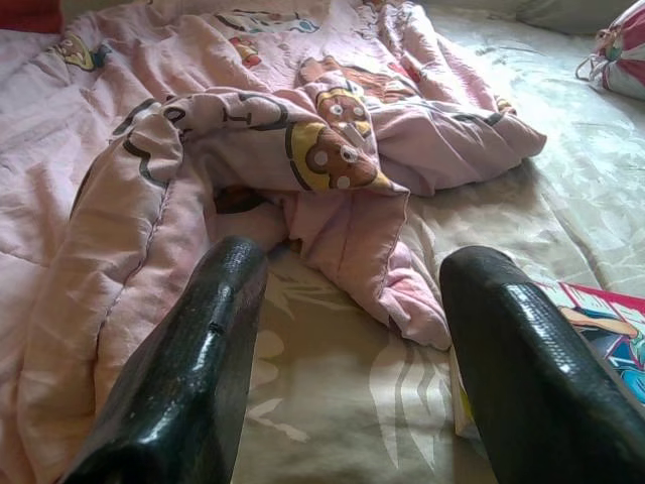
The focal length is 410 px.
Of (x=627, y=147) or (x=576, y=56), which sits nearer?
(x=627, y=147)

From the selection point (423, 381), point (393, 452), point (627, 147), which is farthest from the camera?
point (627, 147)

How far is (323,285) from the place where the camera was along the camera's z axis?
31.4 centimetres

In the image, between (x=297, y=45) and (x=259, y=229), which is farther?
(x=297, y=45)

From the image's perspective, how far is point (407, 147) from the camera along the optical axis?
1.327 feet

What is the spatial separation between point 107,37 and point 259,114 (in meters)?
0.50

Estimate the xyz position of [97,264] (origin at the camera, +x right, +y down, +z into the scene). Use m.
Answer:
(-0.119, 0.012, 0.208)

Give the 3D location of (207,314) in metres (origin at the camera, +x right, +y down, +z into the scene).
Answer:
(-0.020, 0.012, 0.066)

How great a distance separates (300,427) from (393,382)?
6.5 cm

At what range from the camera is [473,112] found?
45.2 centimetres

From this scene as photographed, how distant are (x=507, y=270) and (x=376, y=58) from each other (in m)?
0.77

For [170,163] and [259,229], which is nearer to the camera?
[170,163]

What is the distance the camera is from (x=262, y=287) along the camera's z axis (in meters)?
0.10

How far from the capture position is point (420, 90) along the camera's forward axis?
2.193 feet

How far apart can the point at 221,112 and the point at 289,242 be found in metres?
0.12

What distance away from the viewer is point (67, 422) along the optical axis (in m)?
0.19

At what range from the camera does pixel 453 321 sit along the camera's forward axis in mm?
100

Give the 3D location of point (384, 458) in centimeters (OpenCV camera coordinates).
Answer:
(3.2, 12.3, 23.1)

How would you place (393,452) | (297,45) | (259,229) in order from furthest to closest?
1. (297,45)
2. (259,229)
3. (393,452)

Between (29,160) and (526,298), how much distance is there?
0.42 meters

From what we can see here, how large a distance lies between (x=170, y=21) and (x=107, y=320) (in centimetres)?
72.4

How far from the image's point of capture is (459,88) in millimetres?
649

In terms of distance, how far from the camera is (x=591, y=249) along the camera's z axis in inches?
16.03
